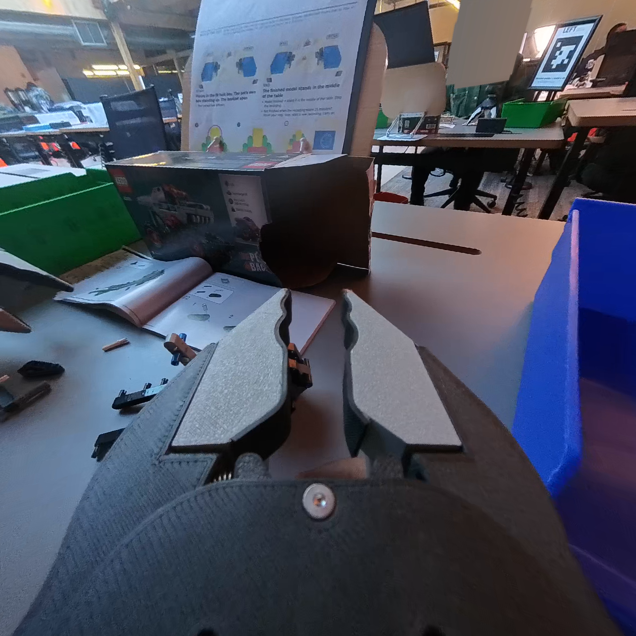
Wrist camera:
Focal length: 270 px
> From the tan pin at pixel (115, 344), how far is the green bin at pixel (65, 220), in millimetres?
around 268 millimetres
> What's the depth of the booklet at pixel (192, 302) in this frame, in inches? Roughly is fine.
around 13 inches
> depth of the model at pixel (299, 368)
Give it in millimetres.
around 199 millimetres
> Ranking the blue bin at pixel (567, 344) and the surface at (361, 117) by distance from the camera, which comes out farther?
the surface at (361, 117)
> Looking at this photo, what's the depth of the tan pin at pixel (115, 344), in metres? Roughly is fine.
around 0.29 metres
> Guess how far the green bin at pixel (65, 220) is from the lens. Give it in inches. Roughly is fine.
around 16 inches
